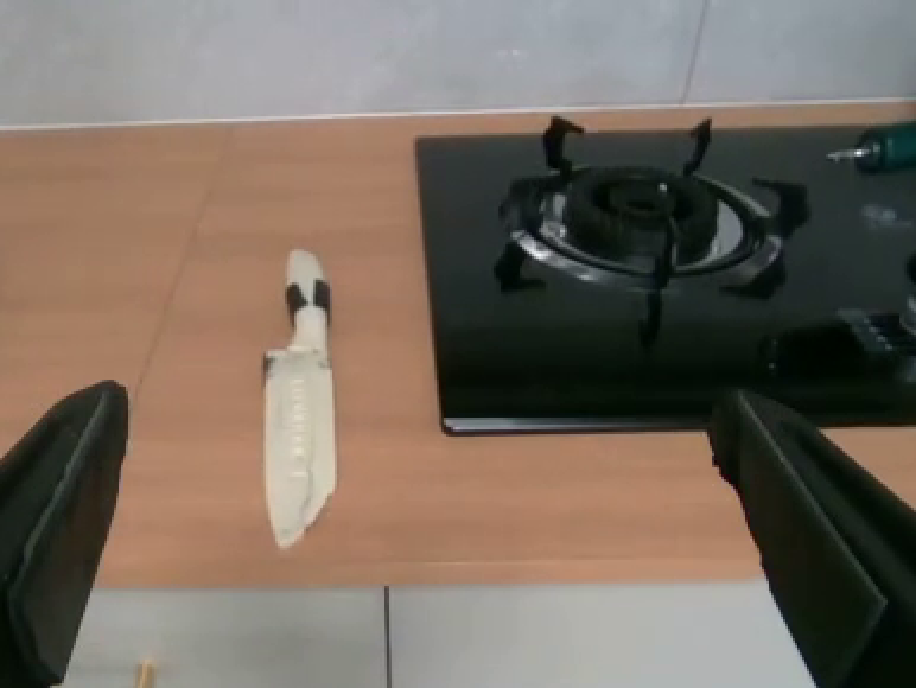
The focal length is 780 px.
The depth of the knife @ <300, 428> is 436 mm.
The width of the knife @ <300, 428> is 40 mm.
